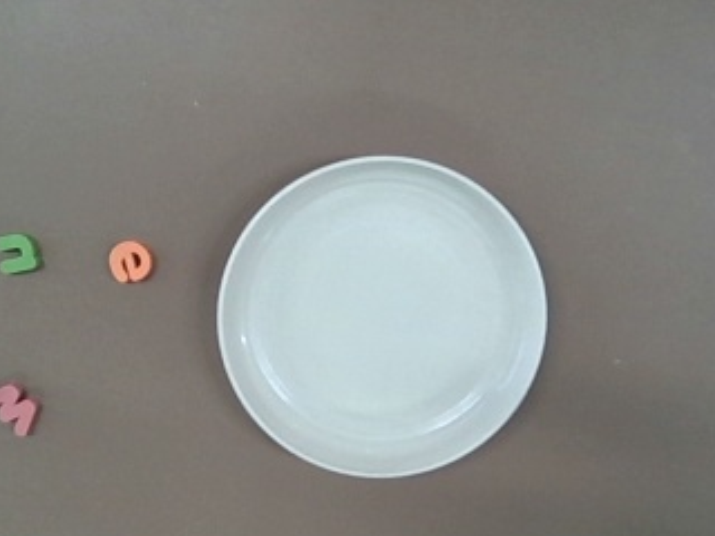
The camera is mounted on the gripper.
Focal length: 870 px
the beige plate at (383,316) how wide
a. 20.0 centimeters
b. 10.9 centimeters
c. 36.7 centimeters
a
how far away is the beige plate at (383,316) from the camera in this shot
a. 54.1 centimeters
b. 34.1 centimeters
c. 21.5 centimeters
a
